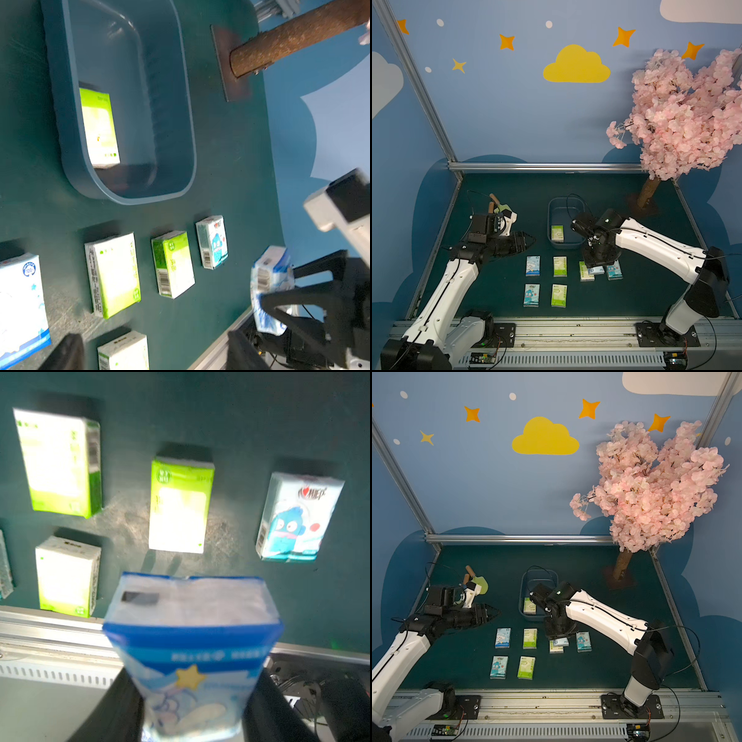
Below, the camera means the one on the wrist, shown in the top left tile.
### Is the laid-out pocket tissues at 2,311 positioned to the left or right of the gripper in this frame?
Pretty sure it's left.

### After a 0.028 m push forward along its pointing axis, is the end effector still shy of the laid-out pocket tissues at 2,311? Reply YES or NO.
YES

